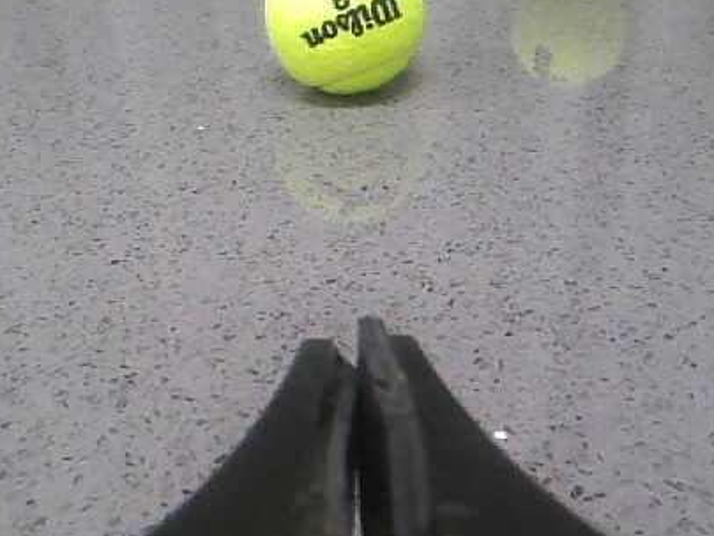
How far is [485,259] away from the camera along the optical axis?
0.861ft

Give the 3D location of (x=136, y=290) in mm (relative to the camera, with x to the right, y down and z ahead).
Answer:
(-64, 7, 254)

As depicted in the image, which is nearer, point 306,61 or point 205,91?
point 306,61

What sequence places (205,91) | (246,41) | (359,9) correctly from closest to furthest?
1. (359,9)
2. (205,91)
3. (246,41)

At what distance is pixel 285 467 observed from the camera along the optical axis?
0.086 metres

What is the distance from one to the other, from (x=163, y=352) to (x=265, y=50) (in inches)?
9.35

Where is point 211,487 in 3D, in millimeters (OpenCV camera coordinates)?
(-14, 20, 83)

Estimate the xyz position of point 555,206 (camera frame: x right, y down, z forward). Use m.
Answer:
(0.066, -0.021, 0.287)

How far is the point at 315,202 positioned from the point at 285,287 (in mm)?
50

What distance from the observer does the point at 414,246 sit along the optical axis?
10.60 inches

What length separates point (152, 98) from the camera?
0.378 m

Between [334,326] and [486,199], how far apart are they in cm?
8.5

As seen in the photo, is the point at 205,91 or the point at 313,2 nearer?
the point at 313,2

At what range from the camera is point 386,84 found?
384 mm

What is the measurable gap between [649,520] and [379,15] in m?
0.225

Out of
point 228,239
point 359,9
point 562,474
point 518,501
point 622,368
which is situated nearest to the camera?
point 518,501

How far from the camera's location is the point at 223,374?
222mm

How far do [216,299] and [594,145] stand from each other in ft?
0.524

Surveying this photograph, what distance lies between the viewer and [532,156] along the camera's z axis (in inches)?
12.56

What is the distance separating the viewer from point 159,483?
0.193 meters

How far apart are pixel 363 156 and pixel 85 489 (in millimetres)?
170

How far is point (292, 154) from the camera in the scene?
0.327 meters

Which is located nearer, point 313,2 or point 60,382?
point 60,382
